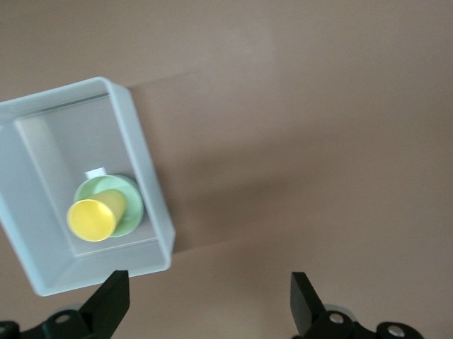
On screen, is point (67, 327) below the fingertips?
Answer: yes
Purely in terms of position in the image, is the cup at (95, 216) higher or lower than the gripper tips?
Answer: higher
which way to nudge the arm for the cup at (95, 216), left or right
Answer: left
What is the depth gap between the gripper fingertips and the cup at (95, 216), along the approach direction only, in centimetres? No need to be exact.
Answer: 29 centimetres
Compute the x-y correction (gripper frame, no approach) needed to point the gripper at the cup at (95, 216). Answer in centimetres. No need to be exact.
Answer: 21 centimetres left, 4 centimetres down
